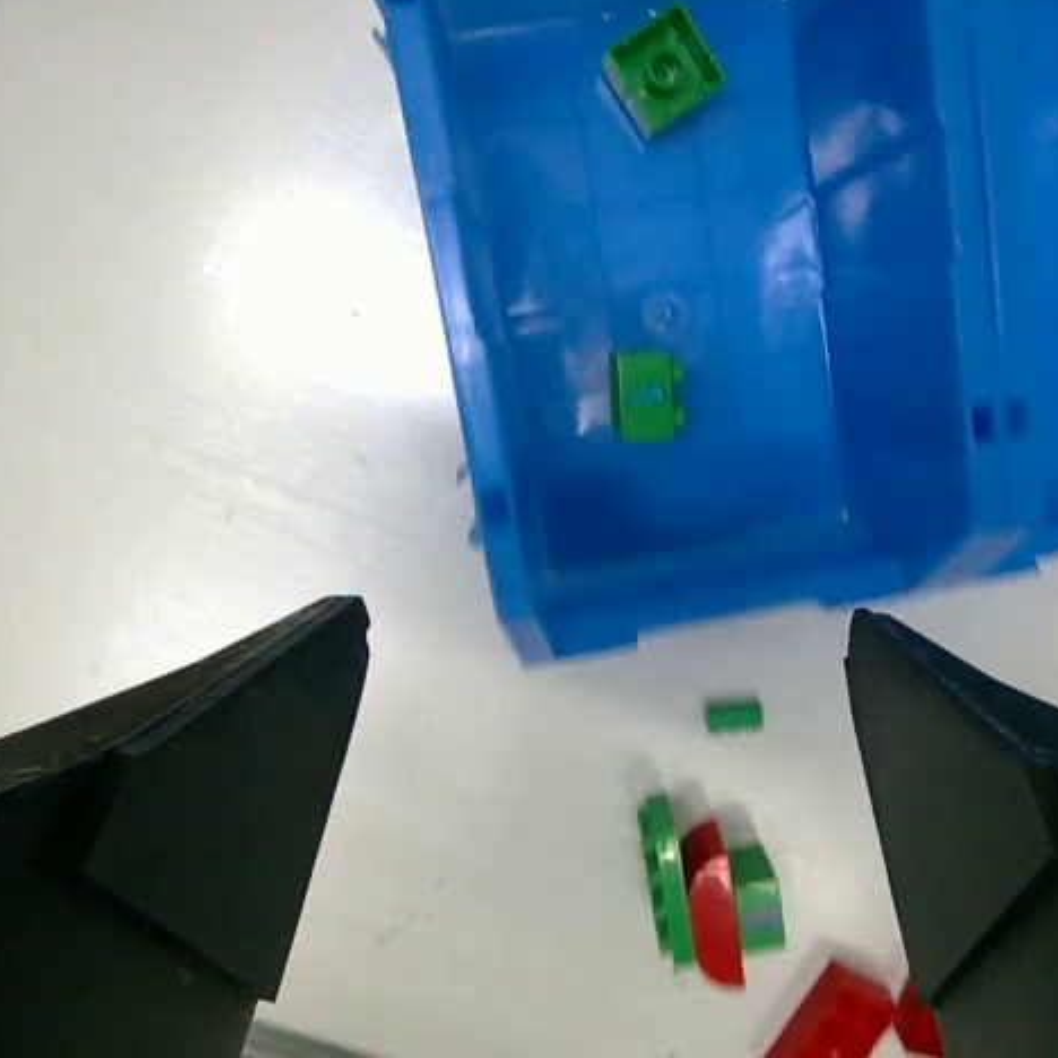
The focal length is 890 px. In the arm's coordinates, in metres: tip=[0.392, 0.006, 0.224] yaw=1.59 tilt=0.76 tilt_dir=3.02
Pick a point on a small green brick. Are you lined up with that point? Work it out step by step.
Small green brick: at (661, 68)
Going straight down, the gripper lands at: (556, 495)
Gap right in the image: about 0.038 m
Gap up in the image: about 0.156 m
Image right, in the arm's axes = (cos(yaw), sin(yaw)) = (cos(1.59), sin(1.59)) = (-0.019, 1.000)
Image up, in the arm's axes = (-sin(yaw), cos(yaw)) = (-1.000, -0.019)
Move = gap right * image right + gap up * image up = 0.038 * (-0.019, 1.000) + 0.156 * (-1.000, -0.019) = (-0.157, 0.035) m
Goal = tip + move = (0.392, 0.006) + (-0.157, 0.035) = (0.235, 0.041) m
Length of the move = sqrt((-0.157)^2 + 0.035^2) = 0.161 m
Lined up (within 0.02 m)? 0.161 >= 0.02, so no
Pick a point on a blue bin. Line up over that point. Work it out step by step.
Blue bin: at (991, 261)
Going straight down, the gripper lands at: (556, 495)
Gap right in the image: about 0.116 m
Gap up in the image: about 0.077 m
Image right, in the arm's axes = (cos(yaw), sin(yaw)) = (cos(1.59), sin(1.59)) = (-0.019, 1.000)
Image up, in the arm's axes = (-sin(yaw), cos(yaw)) = (-1.000, -0.019)
Move = gap right * image right + gap up * image up = 0.116 * (-0.019, 1.000) + 0.077 * (-1.000, -0.019) = (-0.079, 0.115) m
Goal = tip + move = (0.392, 0.006) + (-0.079, 0.115) = (0.313, 0.121) m
Length of the move = sqrt((-0.079)^2 + 0.115^2) = 0.140 m
Lined up to begin with (within 0.02 m)? 0.140 >= 0.02, so no
